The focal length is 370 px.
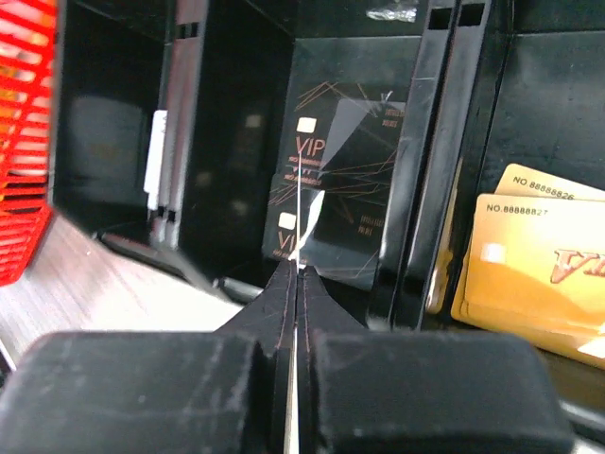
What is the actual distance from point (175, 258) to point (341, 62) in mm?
143

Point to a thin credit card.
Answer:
[304,213]

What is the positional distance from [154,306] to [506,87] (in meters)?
0.294

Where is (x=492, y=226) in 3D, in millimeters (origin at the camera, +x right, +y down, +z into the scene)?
(85, 0, 166)

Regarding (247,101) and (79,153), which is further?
(79,153)

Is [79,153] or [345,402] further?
[79,153]

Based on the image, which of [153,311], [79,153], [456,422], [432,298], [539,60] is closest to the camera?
[456,422]

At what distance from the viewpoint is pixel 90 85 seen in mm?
244

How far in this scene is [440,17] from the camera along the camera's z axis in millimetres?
125

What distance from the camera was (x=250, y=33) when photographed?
19.1 centimetres

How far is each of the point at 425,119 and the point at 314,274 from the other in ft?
0.213

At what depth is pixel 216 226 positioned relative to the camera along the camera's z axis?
202 millimetres

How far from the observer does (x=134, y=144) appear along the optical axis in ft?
0.909

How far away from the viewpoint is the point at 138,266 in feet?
1.048

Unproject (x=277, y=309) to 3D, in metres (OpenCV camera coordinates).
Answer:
(-0.007, 0.021, 0.095)

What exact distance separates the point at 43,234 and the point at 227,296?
0.295m

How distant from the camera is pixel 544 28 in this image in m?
0.164

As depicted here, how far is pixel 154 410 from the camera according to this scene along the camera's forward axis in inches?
1.19
